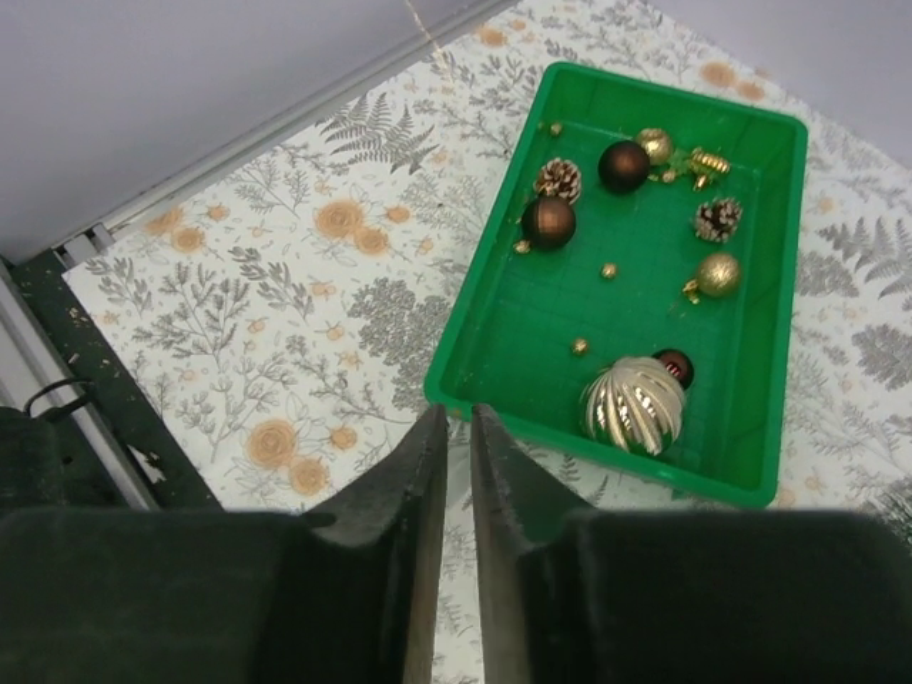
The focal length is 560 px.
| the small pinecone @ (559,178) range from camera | 501 mm |
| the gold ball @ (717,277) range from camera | 469 mm |
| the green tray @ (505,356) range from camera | 469 mm |
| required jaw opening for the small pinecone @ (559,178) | 40 mm |
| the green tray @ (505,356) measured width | 242 mm |
